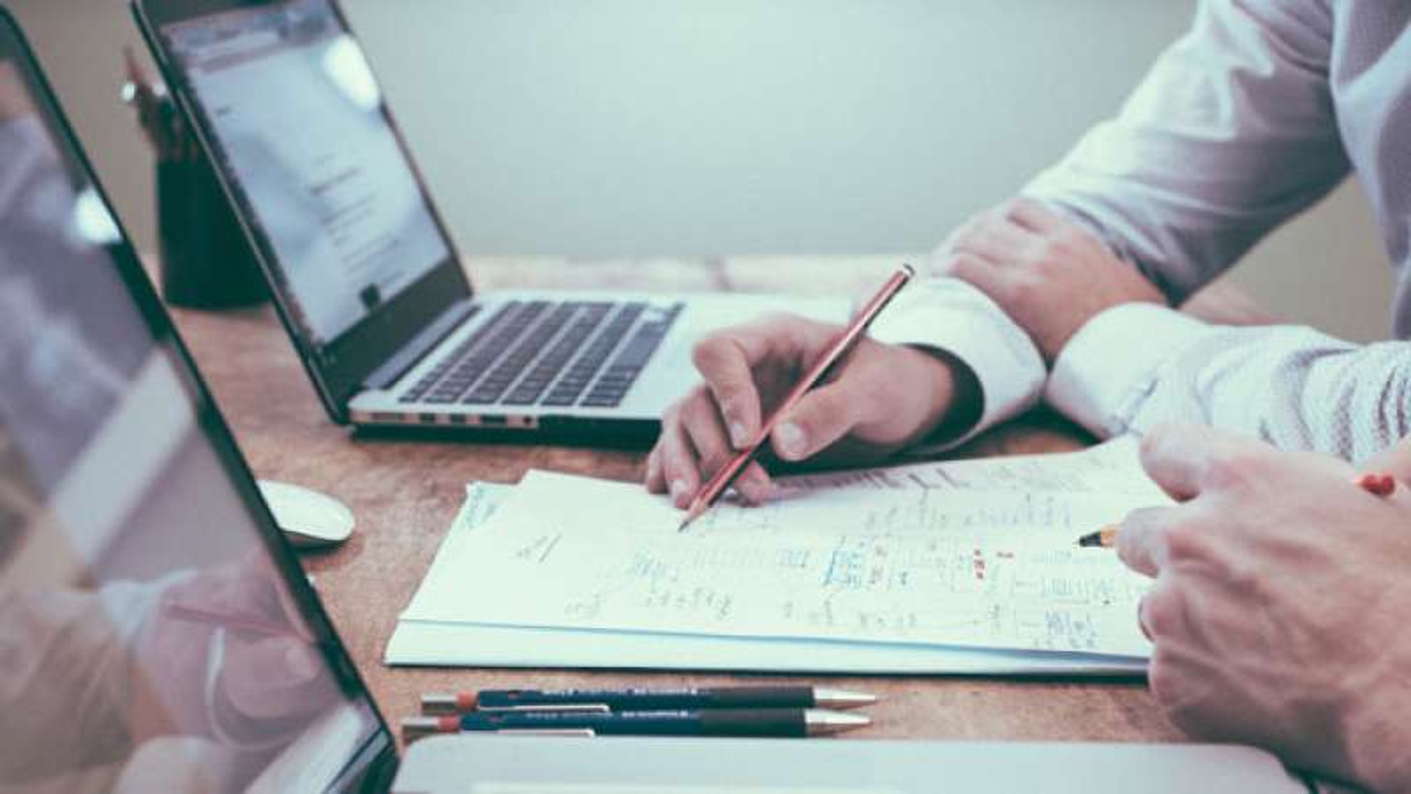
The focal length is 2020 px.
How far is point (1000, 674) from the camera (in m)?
0.693
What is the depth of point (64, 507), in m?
0.559
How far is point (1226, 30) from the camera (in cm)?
107.6
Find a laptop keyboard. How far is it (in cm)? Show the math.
Position in the image: (549, 357)
Opposite edges: (401, 399), (679, 314)
Size in the image = √((679 - 401)² + (399 - 314)²) = 291 px
Actual size ≈ 14.0 cm
Distance from the camera = focal length × actual size / size in the image = 2020 × 14.0 / 291 = 97.2 cm
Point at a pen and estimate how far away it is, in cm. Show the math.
Position in the image: (642, 724)
Opposite edges: (403, 724), (868, 720)
Size in the image = √((868 - 403)² + (724 - 720)²) = 465 px
Actual size ≈ 15.0 cm
Distance from the camera = focal length × actual size / size in the image = 2020 × 15.0 / 465 = 65.2 cm
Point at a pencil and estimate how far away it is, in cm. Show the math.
Position in the image: (1360, 480)
Opposite edges: (1078, 544), (1396, 480)
Size in the image = √((1396 - 1078)² + (544 - 480)²) = 324 px
Actual size ≈ 10.8 cm
Distance from the camera = focal length × actual size / size in the image = 2020 × 10.8 / 324 = 67.3 cm
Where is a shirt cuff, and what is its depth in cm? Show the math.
Position in the image: (967, 344)
Opposite edges: (905, 290), (1029, 406)
Size in the image = √((1029 - 905)² + (406 - 290)²) = 170 px
Actual size ≈ 7.8 cm
Distance from the camera = focal length × actual size / size in the image = 2020 × 7.8 / 170 = 92.7 cm
